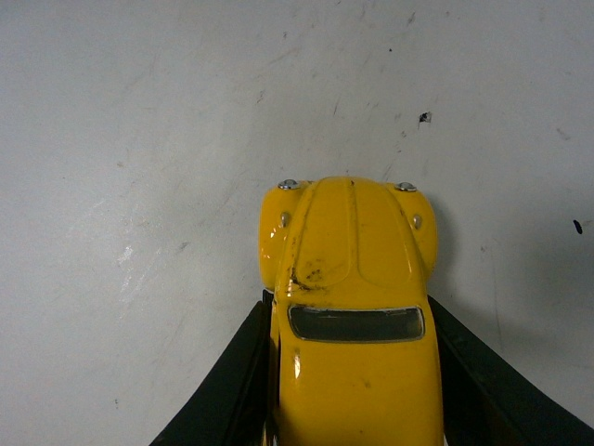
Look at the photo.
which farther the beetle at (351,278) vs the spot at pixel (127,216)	The spot at pixel (127,216).
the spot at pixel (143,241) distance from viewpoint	4.5 inches.
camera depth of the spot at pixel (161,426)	4.2 inches.
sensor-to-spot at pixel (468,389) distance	2.8 inches.
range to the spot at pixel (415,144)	4.8 inches.
